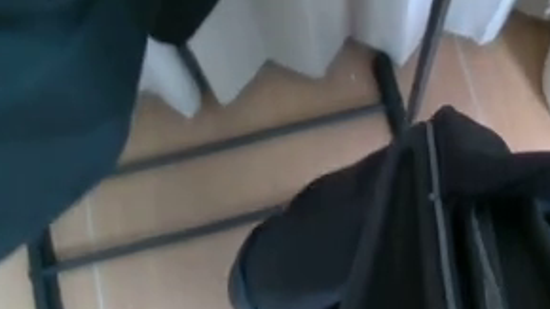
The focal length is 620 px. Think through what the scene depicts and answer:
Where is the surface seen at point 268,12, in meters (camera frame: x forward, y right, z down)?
(1.143, -0.008, -0.255)

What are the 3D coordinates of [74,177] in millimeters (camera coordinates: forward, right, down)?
(604, -177, 21)

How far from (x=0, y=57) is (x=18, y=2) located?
68 millimetres

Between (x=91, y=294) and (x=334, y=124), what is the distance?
1.933ft

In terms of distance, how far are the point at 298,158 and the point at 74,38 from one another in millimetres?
845

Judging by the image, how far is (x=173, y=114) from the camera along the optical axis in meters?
1.382

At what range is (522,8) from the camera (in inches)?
51.37

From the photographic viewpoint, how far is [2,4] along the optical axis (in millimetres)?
409

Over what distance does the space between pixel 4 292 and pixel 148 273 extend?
272 mm

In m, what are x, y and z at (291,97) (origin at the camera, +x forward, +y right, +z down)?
(1.368, 0.038, -0.123)

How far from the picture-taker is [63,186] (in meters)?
0.593

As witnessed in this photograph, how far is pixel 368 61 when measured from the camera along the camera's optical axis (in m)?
1.380

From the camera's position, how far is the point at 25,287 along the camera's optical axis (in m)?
1.305

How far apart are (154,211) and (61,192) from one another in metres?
0.734

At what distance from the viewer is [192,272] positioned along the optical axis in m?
1.278

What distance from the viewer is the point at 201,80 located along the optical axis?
1.272 meters

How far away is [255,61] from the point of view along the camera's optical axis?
51.77 inches

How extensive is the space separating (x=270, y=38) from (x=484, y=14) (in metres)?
0.440
